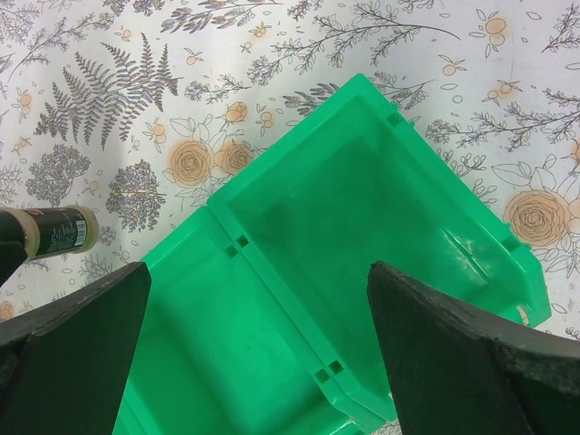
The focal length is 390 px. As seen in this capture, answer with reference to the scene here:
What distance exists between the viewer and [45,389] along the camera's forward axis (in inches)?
2.97

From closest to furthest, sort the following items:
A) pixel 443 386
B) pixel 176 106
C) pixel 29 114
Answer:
pixel 443 386
pixel 176 106
pixel 29 114

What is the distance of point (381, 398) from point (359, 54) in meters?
0.244

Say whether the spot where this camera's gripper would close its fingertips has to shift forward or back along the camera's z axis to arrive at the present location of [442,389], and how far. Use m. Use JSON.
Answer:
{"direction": "back", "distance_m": 0.057}

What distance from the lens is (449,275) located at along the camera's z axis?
285mm

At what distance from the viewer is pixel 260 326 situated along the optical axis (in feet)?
1.010

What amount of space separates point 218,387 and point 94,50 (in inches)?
12.79

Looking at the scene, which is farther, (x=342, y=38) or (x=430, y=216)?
(x=342, y=38)

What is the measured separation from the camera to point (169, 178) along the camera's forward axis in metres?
0.333

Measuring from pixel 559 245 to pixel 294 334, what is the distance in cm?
19.1

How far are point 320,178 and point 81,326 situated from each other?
0.234 metres

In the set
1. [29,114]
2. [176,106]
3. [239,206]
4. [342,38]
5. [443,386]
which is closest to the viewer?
[443,386]

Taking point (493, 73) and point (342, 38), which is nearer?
point (493, 73)

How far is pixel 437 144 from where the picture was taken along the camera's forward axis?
0.965 feet

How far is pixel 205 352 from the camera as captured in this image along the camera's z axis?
315 millimetres

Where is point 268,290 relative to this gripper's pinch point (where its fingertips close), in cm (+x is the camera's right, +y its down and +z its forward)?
(0.0, 2.3, 8.2)

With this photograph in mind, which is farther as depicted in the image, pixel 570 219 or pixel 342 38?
pixel 342 38

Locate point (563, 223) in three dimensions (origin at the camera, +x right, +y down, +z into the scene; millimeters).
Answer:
(182, 4, 276)

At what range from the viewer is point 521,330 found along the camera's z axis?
86 mm

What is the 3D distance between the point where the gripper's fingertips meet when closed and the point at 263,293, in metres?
0.086

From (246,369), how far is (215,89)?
0.232m

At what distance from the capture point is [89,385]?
0.095 meters

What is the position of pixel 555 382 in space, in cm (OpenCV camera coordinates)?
(3.7, 2.3, 5.7)

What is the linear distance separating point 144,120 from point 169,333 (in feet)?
0.613

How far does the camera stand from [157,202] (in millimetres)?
334

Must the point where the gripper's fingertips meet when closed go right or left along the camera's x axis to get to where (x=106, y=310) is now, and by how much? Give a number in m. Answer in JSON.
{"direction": "left", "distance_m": 0.038}

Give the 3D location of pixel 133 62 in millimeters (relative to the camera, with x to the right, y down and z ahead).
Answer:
(-143, -142, 347)
